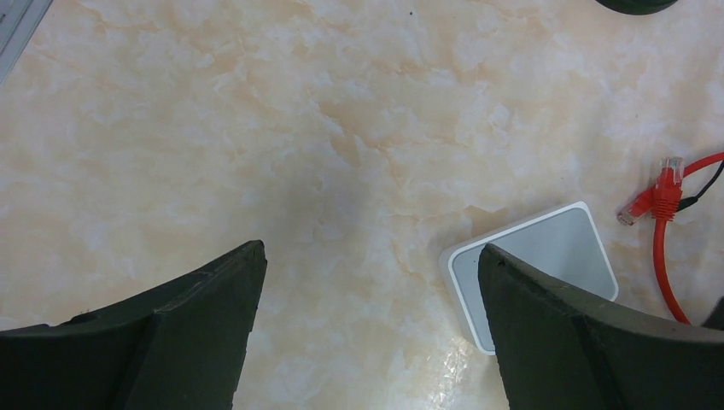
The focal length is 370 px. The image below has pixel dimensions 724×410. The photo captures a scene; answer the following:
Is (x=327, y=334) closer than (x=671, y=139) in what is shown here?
Yes

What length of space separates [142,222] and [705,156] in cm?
40.5

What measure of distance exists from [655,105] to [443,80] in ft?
0.54

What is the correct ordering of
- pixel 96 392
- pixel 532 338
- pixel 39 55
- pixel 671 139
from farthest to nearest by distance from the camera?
pixel 671 139 > pixel 39 55 > pixel 532 338 > pixel 96 392

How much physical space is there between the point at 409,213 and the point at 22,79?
0.853ft

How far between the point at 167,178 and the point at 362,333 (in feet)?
0.53

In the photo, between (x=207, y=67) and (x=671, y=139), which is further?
(x=671, y=139)

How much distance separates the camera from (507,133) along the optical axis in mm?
262

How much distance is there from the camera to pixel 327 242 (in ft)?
0.80

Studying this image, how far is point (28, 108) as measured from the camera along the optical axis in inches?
9.00

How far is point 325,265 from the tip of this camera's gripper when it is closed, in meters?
0.10

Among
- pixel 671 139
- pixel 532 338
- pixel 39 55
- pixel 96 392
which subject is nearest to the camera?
pixel 96 392

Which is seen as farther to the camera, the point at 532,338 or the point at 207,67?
the point at 207,67

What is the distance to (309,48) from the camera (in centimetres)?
25.2

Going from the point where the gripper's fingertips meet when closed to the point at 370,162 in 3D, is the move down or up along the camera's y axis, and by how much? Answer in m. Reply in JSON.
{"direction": "up", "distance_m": 0.048}

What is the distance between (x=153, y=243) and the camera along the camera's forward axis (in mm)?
231

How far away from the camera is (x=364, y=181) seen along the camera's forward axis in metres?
0.25

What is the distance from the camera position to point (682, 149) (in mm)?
276

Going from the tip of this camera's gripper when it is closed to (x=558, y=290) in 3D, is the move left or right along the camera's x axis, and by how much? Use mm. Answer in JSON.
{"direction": "right", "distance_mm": 49}

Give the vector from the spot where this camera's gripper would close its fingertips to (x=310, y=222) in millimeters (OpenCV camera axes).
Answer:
(-38, -8, 93)

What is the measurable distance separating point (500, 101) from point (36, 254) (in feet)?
1.04

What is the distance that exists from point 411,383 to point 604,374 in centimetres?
19.3

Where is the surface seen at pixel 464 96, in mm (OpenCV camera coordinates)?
(68, -77, 261)

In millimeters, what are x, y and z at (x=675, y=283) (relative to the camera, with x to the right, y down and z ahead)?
(225, 57, 266)

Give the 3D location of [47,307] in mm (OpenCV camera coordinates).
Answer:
(-195, 62, 221)

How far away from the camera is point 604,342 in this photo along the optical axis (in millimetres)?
69

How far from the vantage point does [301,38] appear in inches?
9.90
